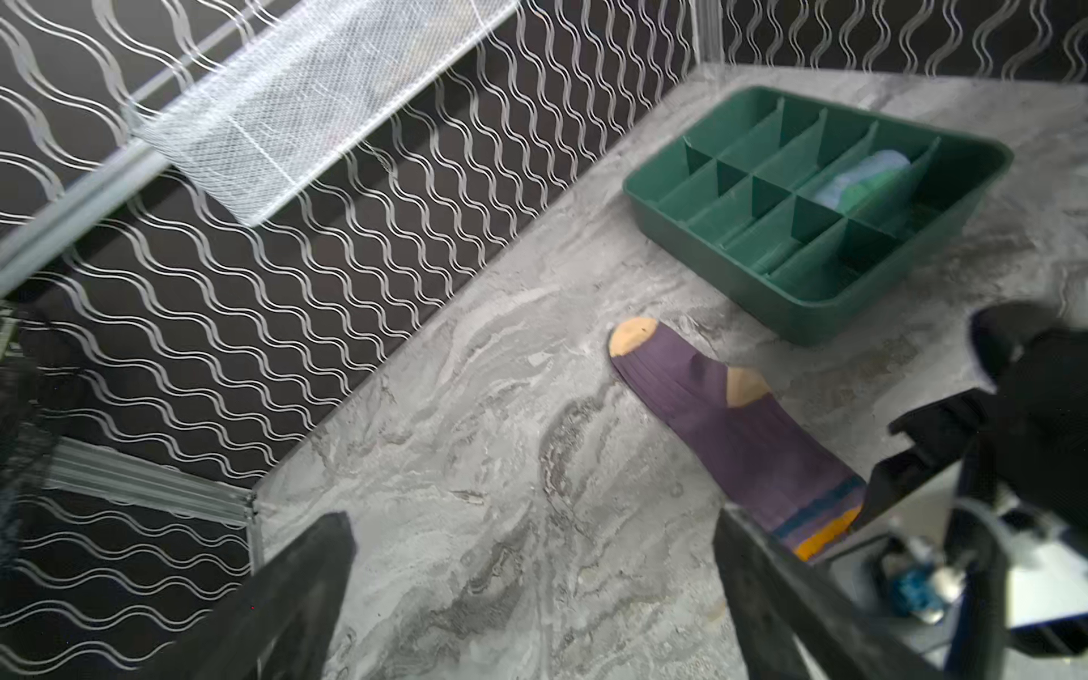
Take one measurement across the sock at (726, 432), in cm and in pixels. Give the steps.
Actual size ~ 9.7 cm
Edges: (699, 459), (769, 391)
Size in pixels = sqrt((769 - 699)**2 + (459 - 391)**2) = 98 px
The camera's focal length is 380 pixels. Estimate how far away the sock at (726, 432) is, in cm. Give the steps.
Depth = focal length * actual size / size in pixels = 380 * 9.7 / 98 = 37.6 cm
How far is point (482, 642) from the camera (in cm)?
37.3
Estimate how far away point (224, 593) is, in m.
0.539
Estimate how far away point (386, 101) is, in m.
0.411
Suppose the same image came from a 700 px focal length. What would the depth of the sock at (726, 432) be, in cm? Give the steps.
Depth = focal length * actual size / size in pixels = 700 * 9.7 / 98 = 69.3 cm
